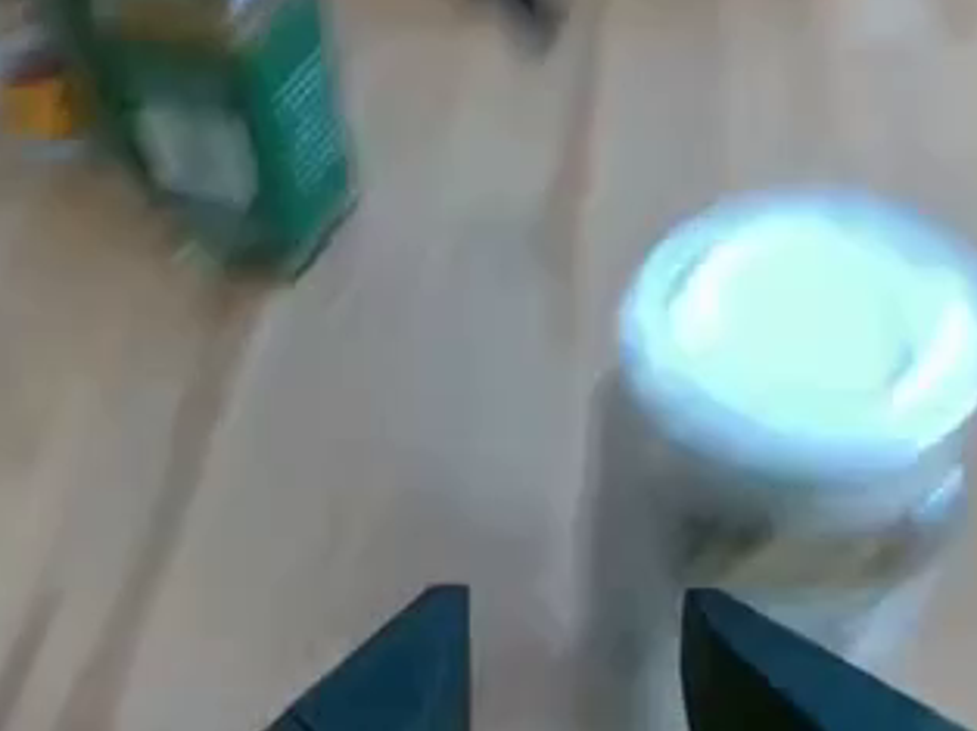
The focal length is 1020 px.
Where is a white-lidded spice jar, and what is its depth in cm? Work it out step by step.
Pixel: (819, 321)
Edges: (643, 493), (962, 471)
Apparent span = sqrt((962 - 643)^2 + (493 - 471)^2) = 320 px
True span: about 3.9 cm
Depth = focal length * true span / apparent span = 1020 * 3.9 / 320 = 12.4 cm
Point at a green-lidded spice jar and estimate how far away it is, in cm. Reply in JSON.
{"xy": [203, 48], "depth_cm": 23.1}
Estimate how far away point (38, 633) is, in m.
0.225
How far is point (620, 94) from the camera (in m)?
0.338
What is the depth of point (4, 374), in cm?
27.3
